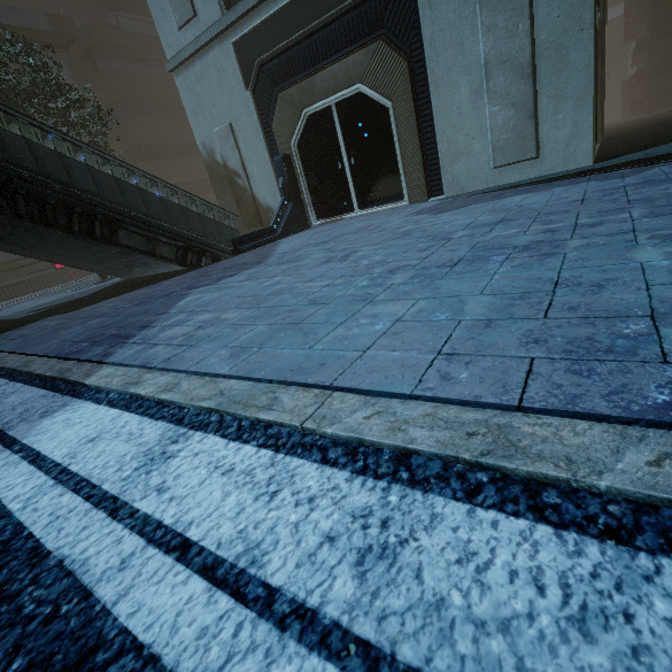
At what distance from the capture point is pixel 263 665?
2.60 feet

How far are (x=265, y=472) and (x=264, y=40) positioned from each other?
13.1 metres

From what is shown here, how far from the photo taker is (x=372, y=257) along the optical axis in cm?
455

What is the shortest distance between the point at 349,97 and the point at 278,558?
1160 centimetres

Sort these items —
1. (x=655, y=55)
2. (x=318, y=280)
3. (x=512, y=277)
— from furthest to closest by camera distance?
(x=655, y=55) → (x=318, y=280) → (x=512, y=277)

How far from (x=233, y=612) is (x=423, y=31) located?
11.1m

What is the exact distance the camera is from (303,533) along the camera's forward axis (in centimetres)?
109

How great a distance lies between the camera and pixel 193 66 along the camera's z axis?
12.3 metres

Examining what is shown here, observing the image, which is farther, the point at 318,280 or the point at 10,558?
the point at 318,280

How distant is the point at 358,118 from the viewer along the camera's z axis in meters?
10.3

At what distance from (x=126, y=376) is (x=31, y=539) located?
1.58 m

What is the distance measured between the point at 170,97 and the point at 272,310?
34.8 metres

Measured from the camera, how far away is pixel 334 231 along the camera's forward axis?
29.2 feet

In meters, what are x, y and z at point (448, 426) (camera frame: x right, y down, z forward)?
(0.41, 0.33, 1.33)

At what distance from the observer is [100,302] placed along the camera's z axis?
7.70 m

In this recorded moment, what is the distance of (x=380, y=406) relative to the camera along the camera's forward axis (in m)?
1.57

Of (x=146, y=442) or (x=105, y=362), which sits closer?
(x=146, y=442)

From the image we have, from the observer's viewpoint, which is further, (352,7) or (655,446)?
(352,7)

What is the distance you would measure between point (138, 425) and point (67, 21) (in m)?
33.3

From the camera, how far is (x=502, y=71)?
26.4 feet

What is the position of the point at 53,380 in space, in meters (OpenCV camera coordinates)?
(-2.61, 0.42, 3.38)

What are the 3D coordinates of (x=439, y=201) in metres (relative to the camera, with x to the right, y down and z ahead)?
(2.55, -3.30, 9.09)

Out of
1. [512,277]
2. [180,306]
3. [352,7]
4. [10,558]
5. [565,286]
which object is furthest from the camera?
[352,7]
